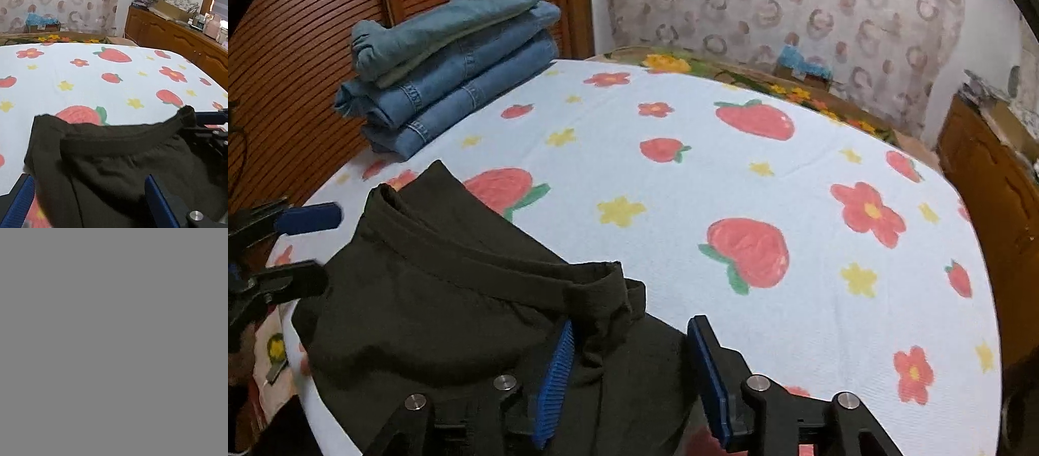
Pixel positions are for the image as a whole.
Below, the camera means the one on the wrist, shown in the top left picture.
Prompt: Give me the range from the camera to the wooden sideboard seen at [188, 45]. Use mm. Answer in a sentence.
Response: The depth of the wooden sideboard seen at [188, 45] is 1560 mm.

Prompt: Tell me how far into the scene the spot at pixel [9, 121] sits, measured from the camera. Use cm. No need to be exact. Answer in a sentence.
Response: Seen from the camera, the spot at pixel [9, 121] lies at a depth of 20 cm.

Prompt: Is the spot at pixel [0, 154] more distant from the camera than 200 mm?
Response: No.

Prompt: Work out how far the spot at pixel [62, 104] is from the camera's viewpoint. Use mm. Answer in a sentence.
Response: Seen from the camera, the spot at pixel [62, 104] lies at a depth of 244 mm.

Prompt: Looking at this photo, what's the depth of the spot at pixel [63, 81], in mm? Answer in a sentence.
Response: The camera sees the spot at pixel [63, 81] at a depth of 289 mm.

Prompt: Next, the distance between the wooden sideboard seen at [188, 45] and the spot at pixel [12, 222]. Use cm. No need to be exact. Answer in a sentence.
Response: distance from the wooden sideboard seen at [188, 45] to the spot at pixel [12, 222] is roughly 178 cm

